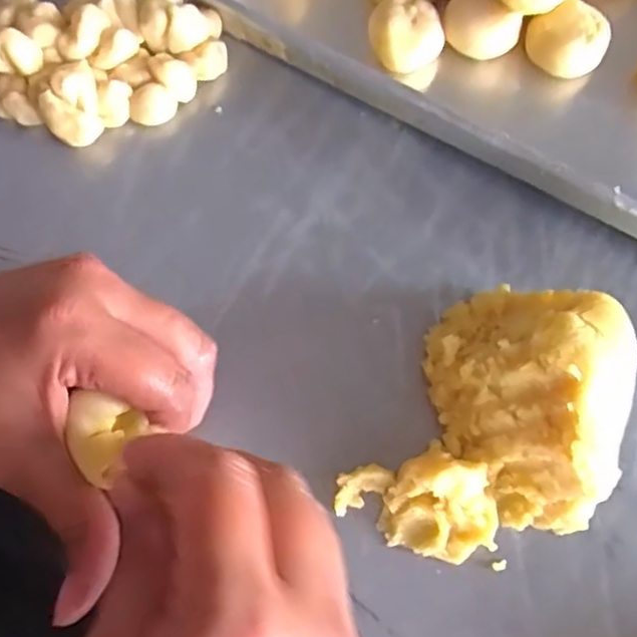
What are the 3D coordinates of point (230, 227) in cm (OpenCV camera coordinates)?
(-4.4, -4.5, 31.9)

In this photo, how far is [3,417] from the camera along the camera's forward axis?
8.53 inches

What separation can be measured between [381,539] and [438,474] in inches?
1.63

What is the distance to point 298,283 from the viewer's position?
313 mm

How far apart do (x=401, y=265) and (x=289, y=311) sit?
60 millimetres

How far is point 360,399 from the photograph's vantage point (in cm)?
29.4

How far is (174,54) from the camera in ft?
1.116

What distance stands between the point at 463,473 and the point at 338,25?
10.80 inches

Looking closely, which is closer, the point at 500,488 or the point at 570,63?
the point at 500,488

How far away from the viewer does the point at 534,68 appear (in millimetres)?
357

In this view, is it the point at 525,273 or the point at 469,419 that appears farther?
the point at 525,273

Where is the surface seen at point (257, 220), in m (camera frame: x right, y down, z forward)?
(-0.031, -0.049, 0.321)

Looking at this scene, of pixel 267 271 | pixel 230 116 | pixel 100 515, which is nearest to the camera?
pixel 100 515

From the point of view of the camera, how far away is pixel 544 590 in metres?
0.264

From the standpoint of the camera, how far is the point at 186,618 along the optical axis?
0.151m

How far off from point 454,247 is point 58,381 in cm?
19.9

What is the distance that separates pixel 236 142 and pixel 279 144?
23 millimetres

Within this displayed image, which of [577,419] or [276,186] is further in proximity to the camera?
[276,186]

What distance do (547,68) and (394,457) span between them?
0.218m

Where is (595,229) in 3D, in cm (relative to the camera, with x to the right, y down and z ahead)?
(13.6, -4.3, 32.5)

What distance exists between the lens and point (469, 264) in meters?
0.319

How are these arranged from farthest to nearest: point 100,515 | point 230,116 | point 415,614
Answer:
point 230,116
point 415,614
point 100,515

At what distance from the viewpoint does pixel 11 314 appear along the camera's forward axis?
219mm
